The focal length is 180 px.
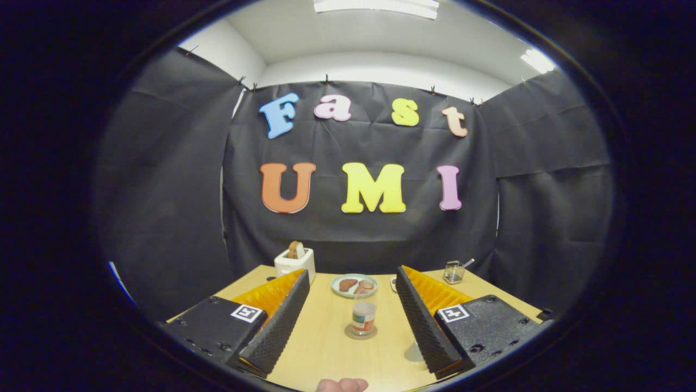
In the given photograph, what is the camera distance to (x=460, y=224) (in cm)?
95.5

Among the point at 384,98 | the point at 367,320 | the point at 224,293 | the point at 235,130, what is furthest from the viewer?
the point at 384,98

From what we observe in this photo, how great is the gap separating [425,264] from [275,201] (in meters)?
0.928

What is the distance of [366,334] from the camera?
1.211 feet

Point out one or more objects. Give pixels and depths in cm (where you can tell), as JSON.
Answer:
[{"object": "round coaster", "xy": [371, 335], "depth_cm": 36.9}, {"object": "white toaster", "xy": [294, 262], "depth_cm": 60.1}, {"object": "wire basket", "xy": [453, 271]}]

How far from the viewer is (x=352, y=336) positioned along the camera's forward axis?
364 mm

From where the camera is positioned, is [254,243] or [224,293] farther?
[254,243]

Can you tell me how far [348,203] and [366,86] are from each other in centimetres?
96.4

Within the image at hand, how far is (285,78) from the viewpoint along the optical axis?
1.014 m

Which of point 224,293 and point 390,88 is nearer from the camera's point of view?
point 224,293

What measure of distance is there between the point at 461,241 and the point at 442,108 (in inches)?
42.94

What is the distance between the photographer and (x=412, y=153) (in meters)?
0.982

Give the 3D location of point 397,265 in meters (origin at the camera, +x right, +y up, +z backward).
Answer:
(0.244, -0.392, -0.902)

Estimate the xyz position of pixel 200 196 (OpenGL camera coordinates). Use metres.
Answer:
(-0.797, 0.037, -0.680)

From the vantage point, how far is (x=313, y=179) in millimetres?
911

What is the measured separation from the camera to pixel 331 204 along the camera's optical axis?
2.956 feet

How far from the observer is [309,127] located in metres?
0.946

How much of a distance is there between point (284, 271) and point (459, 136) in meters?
1.358
